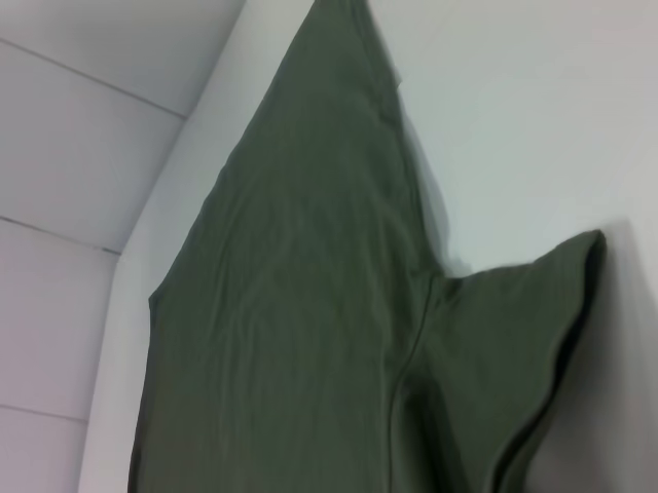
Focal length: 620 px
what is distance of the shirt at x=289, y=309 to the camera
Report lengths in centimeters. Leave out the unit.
46.4

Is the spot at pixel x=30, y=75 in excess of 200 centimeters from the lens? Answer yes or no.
No

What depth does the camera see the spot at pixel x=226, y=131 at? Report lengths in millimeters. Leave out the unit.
815

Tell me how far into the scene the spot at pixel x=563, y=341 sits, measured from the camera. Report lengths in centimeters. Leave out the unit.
23.4

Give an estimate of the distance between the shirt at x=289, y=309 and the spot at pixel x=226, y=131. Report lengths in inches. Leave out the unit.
16.4

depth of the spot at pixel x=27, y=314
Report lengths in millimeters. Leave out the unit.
1129

